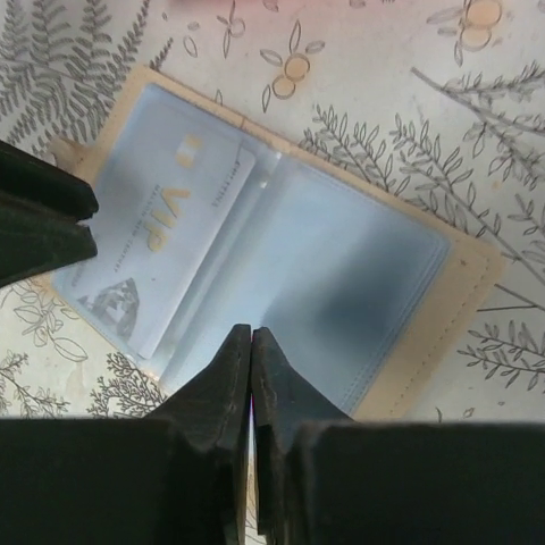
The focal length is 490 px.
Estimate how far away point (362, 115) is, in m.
0.164
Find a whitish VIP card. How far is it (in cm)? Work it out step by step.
Location: (177, 167)
Endpoints: (94, 323), (203, 119)
Size in the image = √((203 - 94)² + (323 - 119)²) = 231 px
True size ≈ 9.1 cm
Depth = focal length · true size / size in the image = 490 · 9.1 / 231 = 19.3 cm
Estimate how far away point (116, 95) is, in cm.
21.1
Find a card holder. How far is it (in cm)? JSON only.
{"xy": [248, 237], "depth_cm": 17.1}
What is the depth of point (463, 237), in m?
0.148
